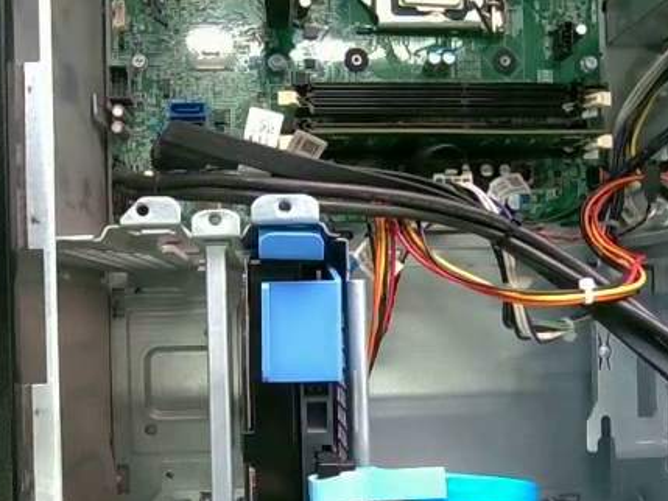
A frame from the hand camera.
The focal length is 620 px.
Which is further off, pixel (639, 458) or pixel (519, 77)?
Pixel (519, 77) is further.

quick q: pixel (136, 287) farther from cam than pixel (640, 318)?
yes

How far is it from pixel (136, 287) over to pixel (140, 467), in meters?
I'd say 0.090 m.

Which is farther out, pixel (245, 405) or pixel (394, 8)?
That's pixel (394, 8).

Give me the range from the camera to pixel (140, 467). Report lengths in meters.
It's 0.292 m away.

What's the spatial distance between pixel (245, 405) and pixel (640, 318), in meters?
Straight line: 0.151 m.

